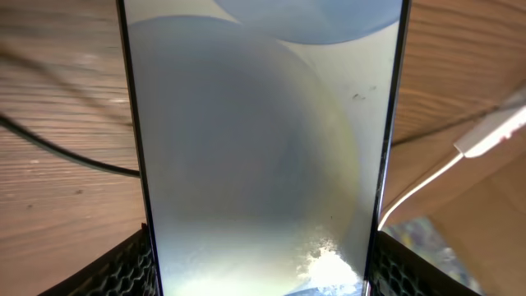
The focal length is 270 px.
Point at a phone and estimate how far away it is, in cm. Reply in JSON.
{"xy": [264, 76], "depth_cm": 7.3}
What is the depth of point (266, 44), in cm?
7.0
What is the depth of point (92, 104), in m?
0.15
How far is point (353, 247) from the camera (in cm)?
8.8
